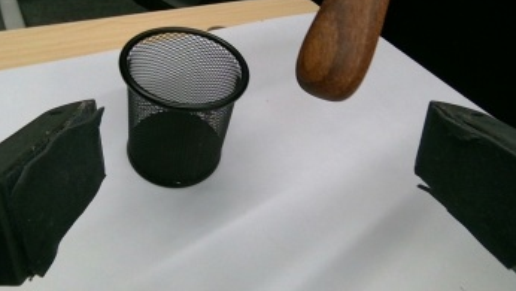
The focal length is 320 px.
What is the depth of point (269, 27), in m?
0.481
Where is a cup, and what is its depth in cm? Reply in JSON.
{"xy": [184, 112], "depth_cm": 20.2}
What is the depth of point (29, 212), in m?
0.062
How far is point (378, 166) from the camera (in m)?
0.336
